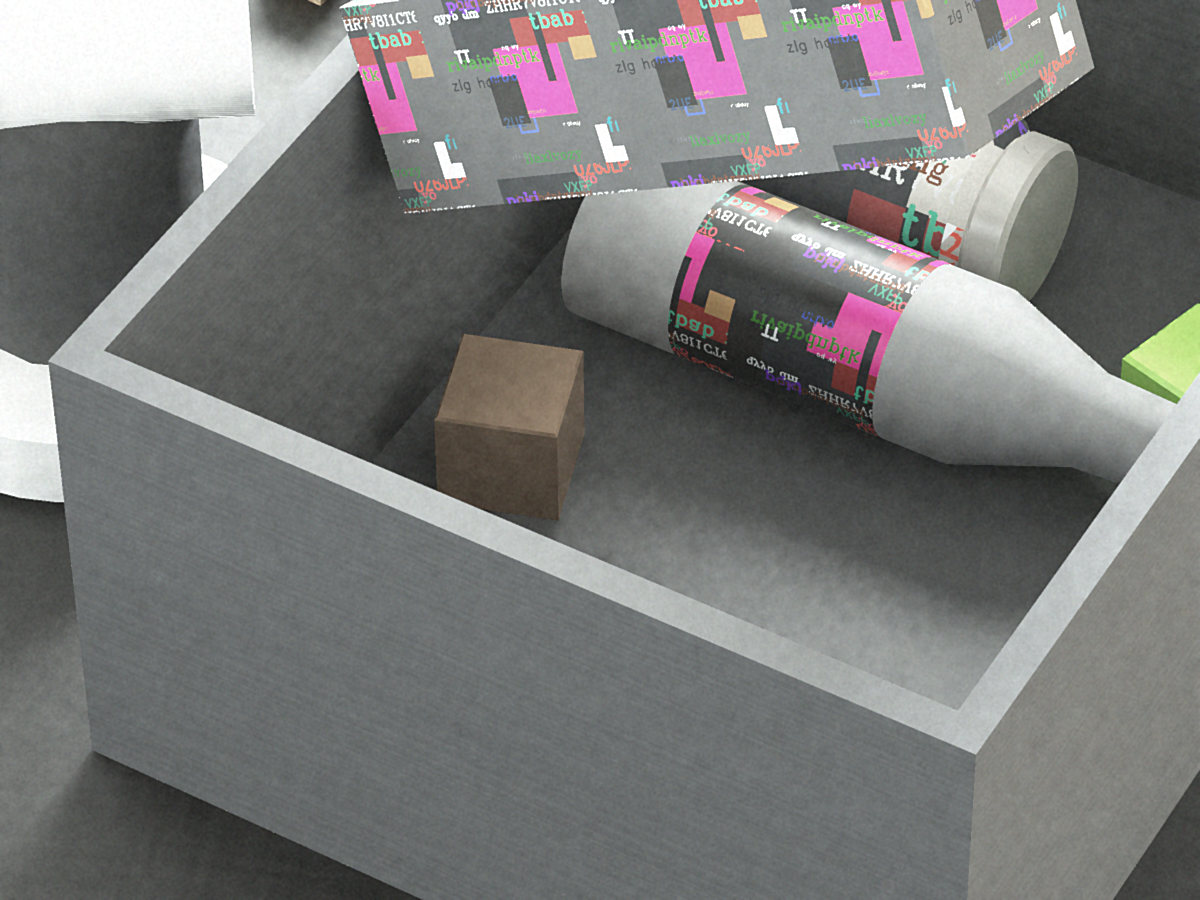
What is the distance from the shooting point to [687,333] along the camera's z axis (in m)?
1.796

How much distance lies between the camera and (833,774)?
5.015ft

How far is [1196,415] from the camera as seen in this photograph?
157.7 cm

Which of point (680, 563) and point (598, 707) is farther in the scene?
point (680, 563)

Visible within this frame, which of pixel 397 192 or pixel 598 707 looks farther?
pixel 397 192

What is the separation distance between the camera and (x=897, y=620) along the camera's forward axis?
1.749 m

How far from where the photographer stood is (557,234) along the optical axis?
6.126 feet

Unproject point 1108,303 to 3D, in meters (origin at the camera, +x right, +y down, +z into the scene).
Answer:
(0.169, -0.049, 1.847)

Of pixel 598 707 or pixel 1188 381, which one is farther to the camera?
pixel 1188 381

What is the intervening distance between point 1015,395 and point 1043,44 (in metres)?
0.188

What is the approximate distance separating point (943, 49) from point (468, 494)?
292mm

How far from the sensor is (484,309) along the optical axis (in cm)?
183.5

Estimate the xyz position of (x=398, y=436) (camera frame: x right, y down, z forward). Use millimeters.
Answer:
(-65, -4, 1808)

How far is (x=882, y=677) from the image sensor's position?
68.22 inches

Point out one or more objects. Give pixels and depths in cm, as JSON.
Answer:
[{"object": "cube", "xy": [510, 426], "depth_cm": 175.5}]

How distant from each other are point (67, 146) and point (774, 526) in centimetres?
25.7

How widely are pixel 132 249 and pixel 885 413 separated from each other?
9.62 inches

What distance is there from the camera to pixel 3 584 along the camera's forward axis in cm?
176.8
